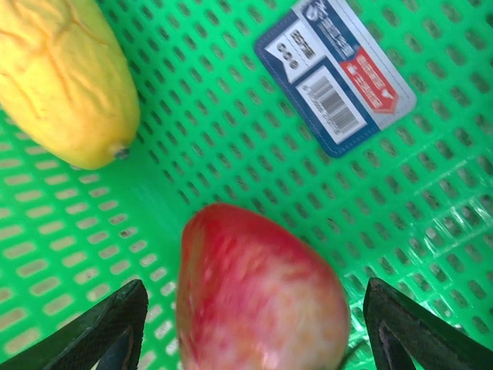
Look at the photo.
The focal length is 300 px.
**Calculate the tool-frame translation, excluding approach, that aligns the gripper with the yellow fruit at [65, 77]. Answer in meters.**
Move 0.062 m left and 0.062 m up.

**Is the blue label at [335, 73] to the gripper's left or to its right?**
I'm going with right.

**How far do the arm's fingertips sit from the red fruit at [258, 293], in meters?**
approx 0.002 m

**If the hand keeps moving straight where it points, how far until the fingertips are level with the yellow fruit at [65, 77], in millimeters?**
Estimated 31 mm.

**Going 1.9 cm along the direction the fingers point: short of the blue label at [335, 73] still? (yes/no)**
yes

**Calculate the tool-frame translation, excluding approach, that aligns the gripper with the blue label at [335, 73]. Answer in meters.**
It's 0.028 m right and 0.062 m up.

